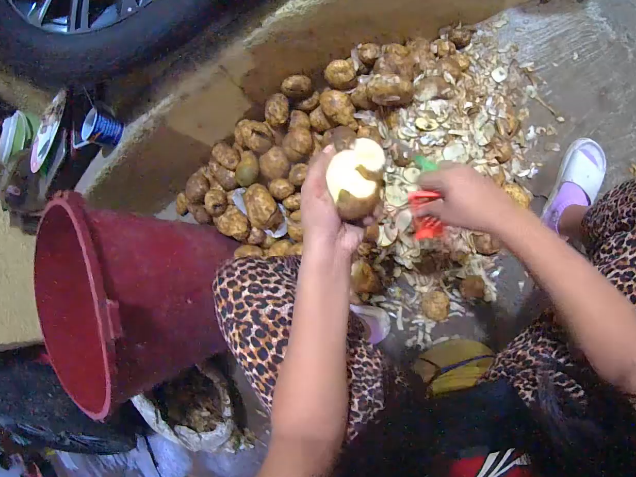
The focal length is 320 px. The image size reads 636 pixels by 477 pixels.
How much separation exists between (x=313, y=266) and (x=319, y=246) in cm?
2.0

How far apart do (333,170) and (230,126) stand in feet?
1.945

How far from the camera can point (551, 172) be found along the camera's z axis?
1.904 feet

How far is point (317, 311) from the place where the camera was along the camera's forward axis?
30.6 cm

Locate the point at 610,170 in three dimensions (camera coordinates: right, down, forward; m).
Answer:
(0.685, -0.153, 0.503)

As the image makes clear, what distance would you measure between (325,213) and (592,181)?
0.608 meters

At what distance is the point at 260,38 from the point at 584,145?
729mm

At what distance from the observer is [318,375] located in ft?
0.979

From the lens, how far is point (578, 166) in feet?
1.640

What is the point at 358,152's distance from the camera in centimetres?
29.7

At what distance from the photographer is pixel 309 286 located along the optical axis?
31.0 cm

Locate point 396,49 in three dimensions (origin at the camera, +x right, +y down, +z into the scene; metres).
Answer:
(0.168, -0.435, 0.625)

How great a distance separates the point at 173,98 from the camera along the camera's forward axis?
60.0cm

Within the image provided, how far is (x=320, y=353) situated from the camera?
302mm

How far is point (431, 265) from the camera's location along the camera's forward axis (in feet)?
2.214

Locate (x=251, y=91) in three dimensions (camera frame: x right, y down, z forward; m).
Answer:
(-0.167, -0.342, 0.689)
